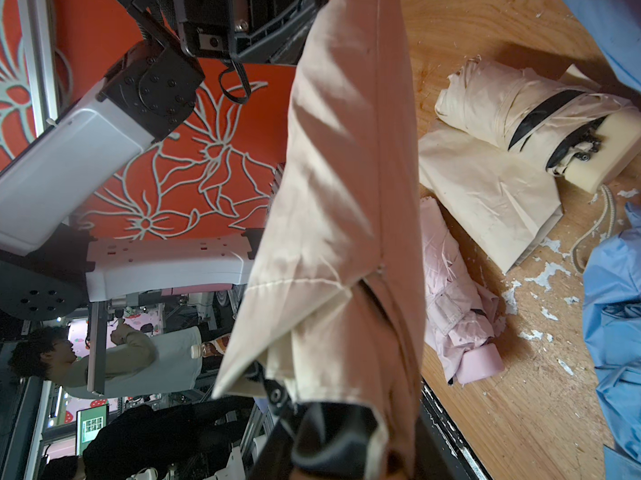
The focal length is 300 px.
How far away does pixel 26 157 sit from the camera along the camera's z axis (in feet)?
0.996

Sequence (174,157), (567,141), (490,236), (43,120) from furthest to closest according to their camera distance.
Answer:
(174,157) > (43,120) > (490,236) > (567,141)

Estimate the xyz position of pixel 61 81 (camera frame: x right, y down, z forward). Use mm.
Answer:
(-421, -244, 537)

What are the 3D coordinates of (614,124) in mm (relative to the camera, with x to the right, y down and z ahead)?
(197, -72, 181)

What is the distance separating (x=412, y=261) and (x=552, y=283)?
240 millimetres

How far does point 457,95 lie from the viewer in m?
0.269

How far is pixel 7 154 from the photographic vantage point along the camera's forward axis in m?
0.569

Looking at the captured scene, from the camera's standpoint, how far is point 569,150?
0.195m

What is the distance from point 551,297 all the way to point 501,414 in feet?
0.399

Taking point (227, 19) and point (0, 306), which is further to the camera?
point (0, 306)

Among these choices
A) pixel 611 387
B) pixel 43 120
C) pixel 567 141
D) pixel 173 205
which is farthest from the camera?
pixel 173 205

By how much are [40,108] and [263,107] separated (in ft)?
1.197

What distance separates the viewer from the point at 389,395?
6.5cm

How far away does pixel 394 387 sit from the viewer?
66 millimetres

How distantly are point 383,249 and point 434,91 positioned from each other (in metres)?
0.348

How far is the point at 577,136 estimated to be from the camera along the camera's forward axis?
0.624ft

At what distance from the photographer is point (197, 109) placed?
64.2 centimetres

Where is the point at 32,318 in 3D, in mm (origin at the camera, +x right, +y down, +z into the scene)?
(-322, 83, 376)

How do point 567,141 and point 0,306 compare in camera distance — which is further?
point 0,306

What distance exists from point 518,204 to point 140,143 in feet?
1.178

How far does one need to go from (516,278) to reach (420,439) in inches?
9.94

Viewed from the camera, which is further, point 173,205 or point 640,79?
point 173,205

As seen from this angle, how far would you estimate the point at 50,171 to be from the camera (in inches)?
12.13
